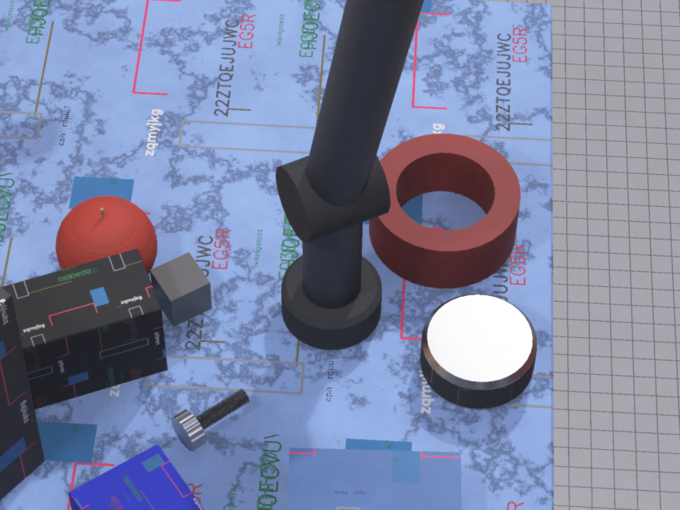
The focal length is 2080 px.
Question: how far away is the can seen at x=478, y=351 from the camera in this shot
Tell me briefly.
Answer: The depth is 1.52 m.

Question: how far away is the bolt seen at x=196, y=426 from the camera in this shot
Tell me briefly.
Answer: The depth is 1.49 m.

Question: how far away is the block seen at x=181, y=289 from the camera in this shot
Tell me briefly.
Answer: The depth is 1.55 m.

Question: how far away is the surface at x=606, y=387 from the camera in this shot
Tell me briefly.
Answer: The depth is 2.35 m.

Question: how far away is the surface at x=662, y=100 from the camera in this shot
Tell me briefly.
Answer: The depth is 2.60 m.

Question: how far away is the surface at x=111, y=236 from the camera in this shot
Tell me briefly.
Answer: The depth is 1.54 m.

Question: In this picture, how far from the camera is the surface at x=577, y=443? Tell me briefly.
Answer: Somewhere near 2.30 m.

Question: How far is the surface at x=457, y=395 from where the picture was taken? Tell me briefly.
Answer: Its depth is about 1.52 m.

